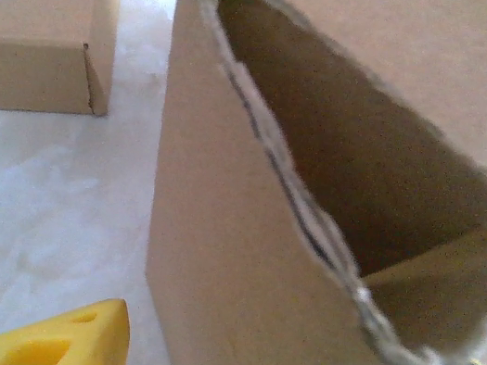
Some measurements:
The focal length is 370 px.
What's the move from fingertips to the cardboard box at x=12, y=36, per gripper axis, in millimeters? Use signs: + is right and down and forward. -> (-90, -61, +110)
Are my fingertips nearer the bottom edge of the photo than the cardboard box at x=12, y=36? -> yes
